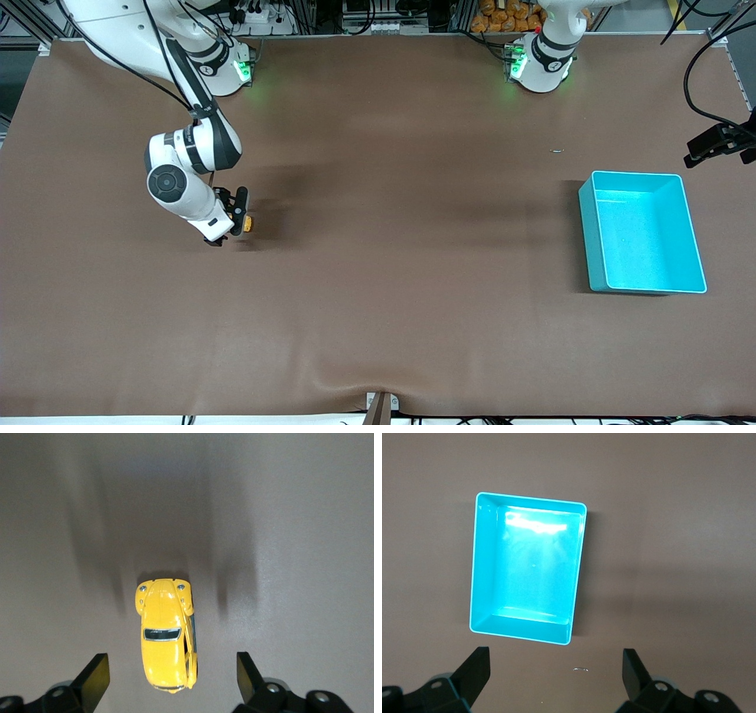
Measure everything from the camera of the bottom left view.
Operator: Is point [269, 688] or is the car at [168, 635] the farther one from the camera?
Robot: car at [168, 635]
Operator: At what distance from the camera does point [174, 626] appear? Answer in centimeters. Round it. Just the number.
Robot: 16
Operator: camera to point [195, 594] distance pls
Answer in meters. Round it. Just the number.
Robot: 0.19
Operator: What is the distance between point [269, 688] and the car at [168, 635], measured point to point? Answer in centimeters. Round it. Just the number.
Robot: 8
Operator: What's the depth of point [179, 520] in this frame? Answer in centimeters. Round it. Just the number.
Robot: 18
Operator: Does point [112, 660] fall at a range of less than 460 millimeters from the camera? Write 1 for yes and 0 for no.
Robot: 1
